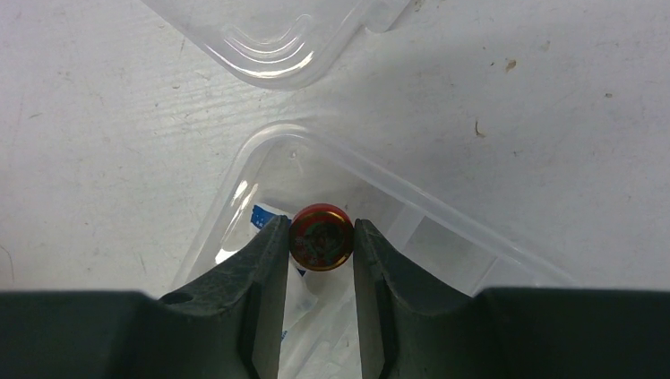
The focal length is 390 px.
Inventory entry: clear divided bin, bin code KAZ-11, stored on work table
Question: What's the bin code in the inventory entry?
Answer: KAZ-11

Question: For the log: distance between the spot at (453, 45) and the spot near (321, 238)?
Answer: Estimated: 10 centimeters.

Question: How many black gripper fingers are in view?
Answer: There are two black gripper fingers.

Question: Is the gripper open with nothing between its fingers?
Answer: No, it has a round reddish object between its fingers.

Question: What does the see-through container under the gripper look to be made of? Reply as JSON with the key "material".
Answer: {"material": "clear plastic"}

